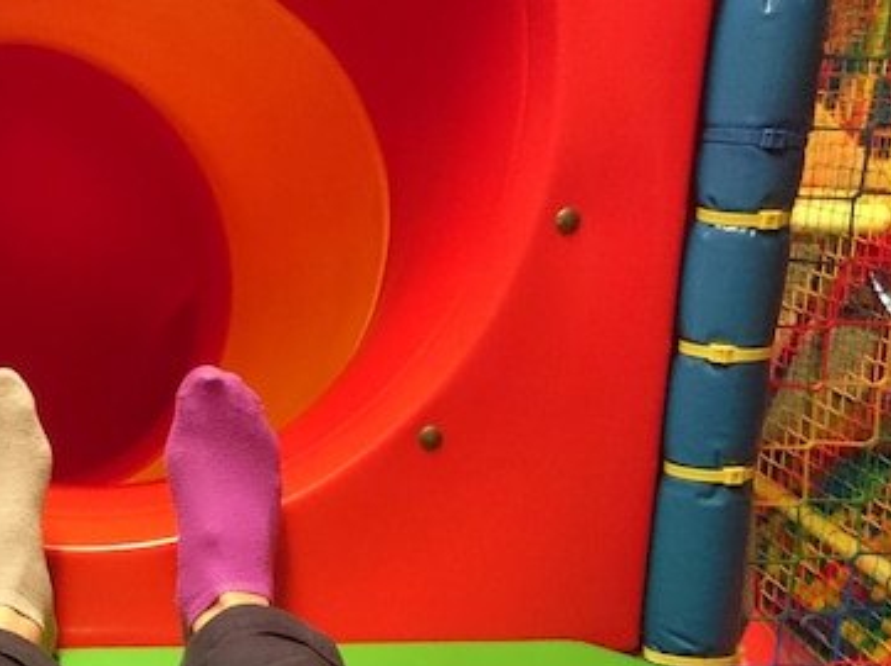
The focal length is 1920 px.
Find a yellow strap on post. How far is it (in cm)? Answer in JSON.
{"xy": [692, 662], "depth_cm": 165.2}
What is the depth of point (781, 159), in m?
1.539
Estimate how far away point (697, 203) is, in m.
1.583
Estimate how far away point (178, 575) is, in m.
1.596
